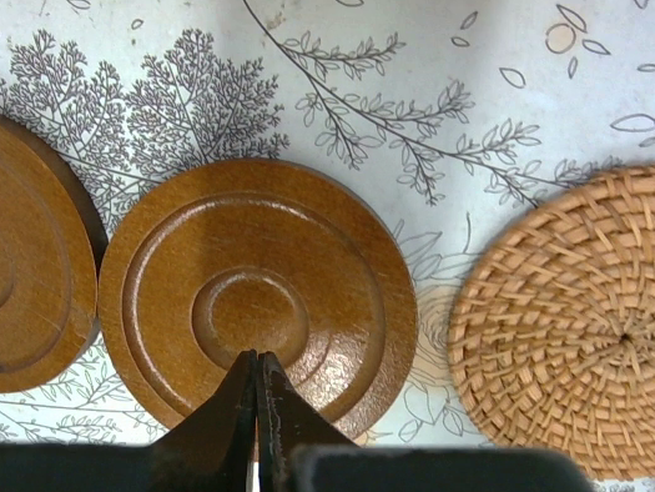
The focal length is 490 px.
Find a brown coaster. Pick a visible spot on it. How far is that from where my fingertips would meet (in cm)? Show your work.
Where the fingertips would meet: at (257, 360), depth ≈ 14.9 cm
Brown coaster: at (243, 255), depth ≈ 15.9 cm
Ahead = object depth − fingertip depth = 15.9 − 14.9 = 1.0 cm
Right of the fingertips ≈ -0.5 cm
Down from the fingertips ≈ -3.3 cm
Straight-line distance = √(ahead² + right² + down²) = √(1.0² + (-0.5)² + (-3.3)²) = 3.5 cm
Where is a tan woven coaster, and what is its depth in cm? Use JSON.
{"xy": [553, 325], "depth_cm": 15.2}
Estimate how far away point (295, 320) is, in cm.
16.4
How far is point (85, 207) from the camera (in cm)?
16.5
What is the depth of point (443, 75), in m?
0.138
